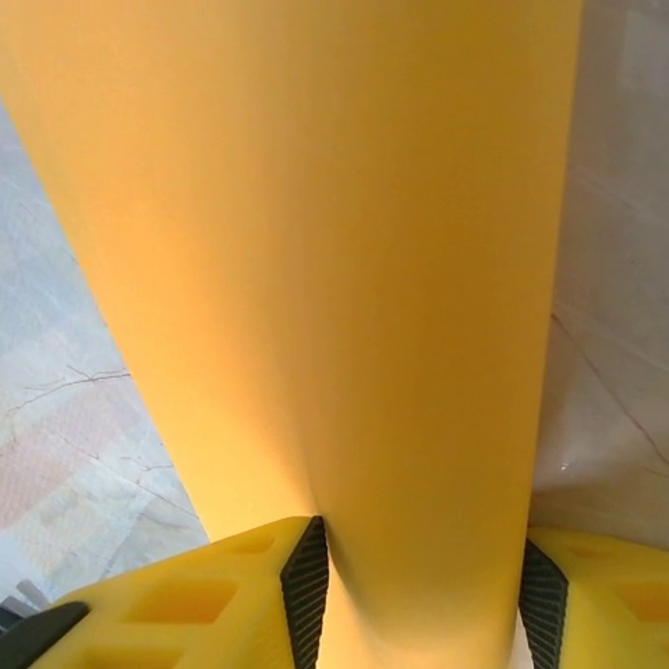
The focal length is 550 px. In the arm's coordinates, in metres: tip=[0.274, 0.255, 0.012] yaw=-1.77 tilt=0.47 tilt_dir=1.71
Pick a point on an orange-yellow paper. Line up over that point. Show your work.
Orange-yellow paper: pixel (305, 191)
Spot straight below the gripper: (424, 543)
Error right in the picture ≈ -0.017 m
Error up in the picture ≈ 0.058 m
Picture right, in the arm's axes = (cos(yaw), sin(yaw)) = (cos(-1.77), sin(-1.77)) = (-0.198, -0.980)
Picture up, in the arm's axes = (-sin(yaw), cos(yaw)) = (0.980, -0.198)
Move = error right * picture right + error up * picture up = -0.017 * (-0.198, -0.980) + 0.058 * (0.980, -0.198) = (0.060, 0.005) m
New position = tip + move = (0.274, 0.255) + (0.060, 0.005) = (0.334, 0.260) m
Length of the move = sqrt(0.060^2 + 0.005^2) = 0.060 m
Lined up before moving (within 0.02 m)? 0.060 >= 0.02, so no
